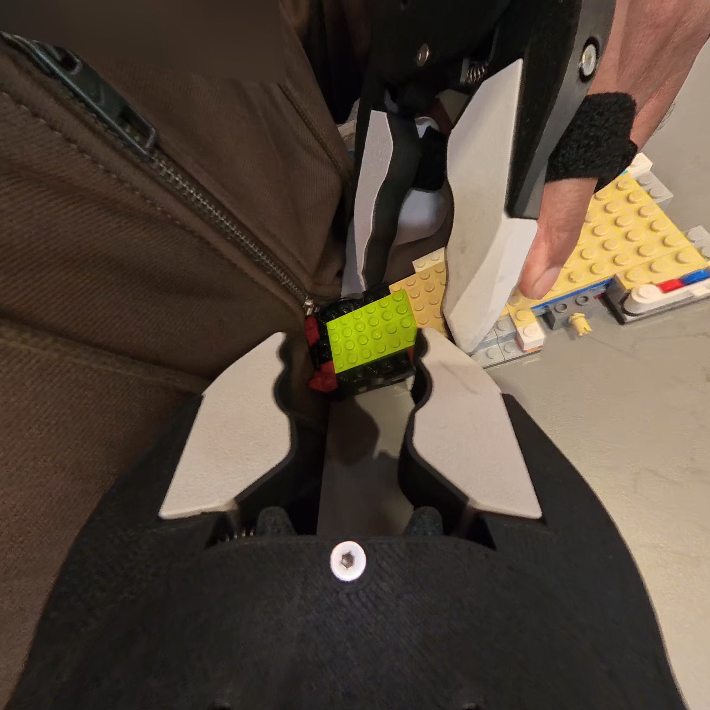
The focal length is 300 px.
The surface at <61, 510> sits 7.3 cm from the camera.
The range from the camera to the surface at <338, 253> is 21.3 cm.
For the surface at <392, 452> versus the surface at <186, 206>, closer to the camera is the surface at <186, 206>.
